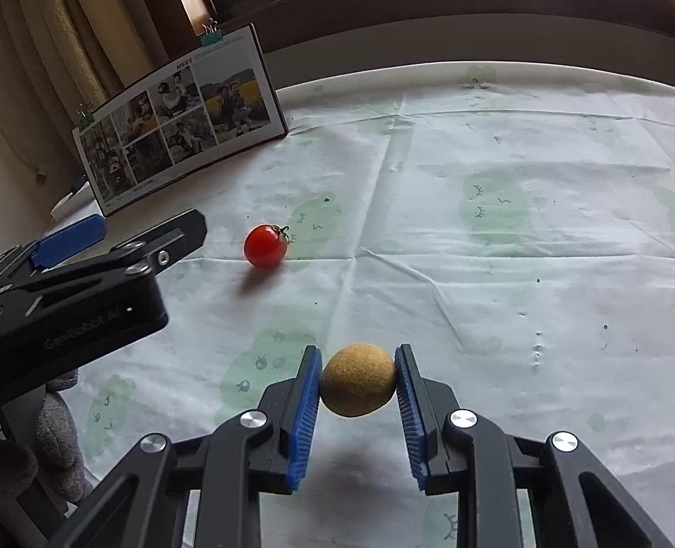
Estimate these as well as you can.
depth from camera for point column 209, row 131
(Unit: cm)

35.1 centimetres

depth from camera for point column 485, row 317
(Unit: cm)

14.4 centimetres

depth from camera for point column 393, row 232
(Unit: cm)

20.0 centimetres

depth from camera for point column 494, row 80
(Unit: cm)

31.0 centimetres

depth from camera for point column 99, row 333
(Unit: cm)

8.3 centimetres

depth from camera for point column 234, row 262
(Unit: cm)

22.8 centimetres

